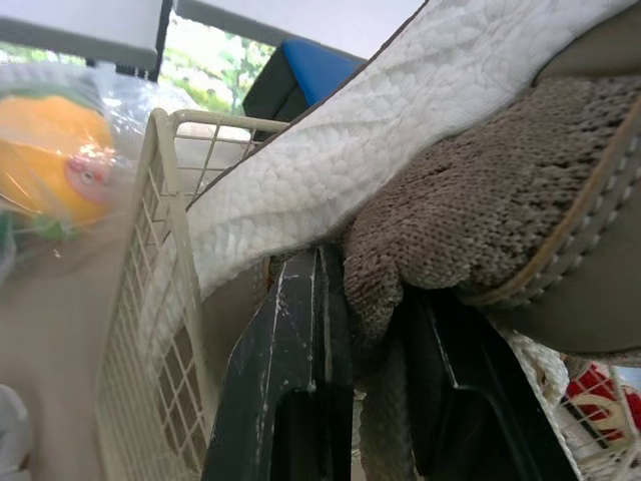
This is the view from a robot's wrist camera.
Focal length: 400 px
Compute the norm of the vector from the surface at <432, 111> to the surface at <506, 170>.
Answer: Approx. 23 millimetres
Which one is more distant from the lens: the surface at <483, 124> or the surface at <241, 185>?
Answer: The surface at <241, 185>
How far does the surface at <429, 330> sit from the surface at <483, 124>?
Answer: Approx. 37 millimetres
How far away from the viewer does the surface at <527, 118> sit?
Answer: Approx. 63 millimetres
Quick one: depth of the surface at <432, 111>?
Answer: Approx. 77 millimetres
